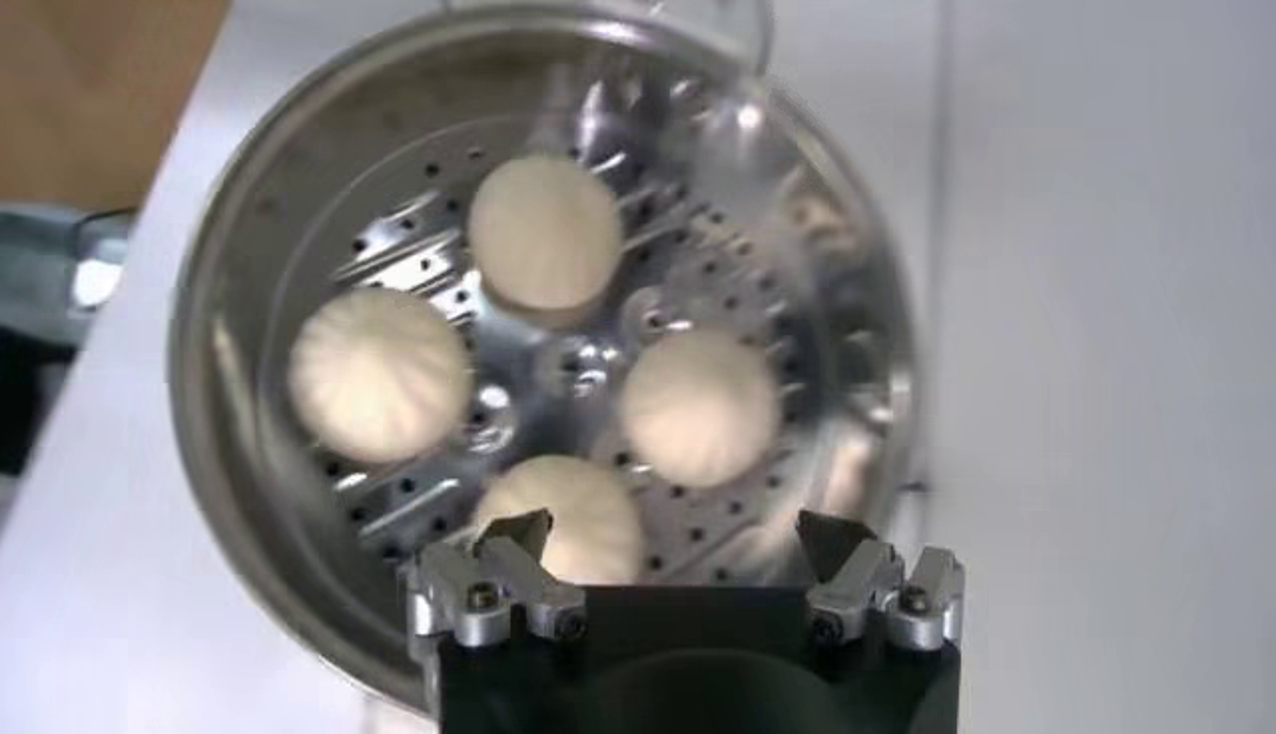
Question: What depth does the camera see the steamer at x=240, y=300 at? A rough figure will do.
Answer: roughly 27 centimeters

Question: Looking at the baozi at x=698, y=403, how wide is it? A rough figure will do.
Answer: roughly 7 centimeters

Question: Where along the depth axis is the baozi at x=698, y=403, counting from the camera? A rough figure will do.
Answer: roughly 29 centimeters

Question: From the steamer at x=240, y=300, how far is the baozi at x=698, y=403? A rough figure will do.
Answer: roughly 20 centimeters

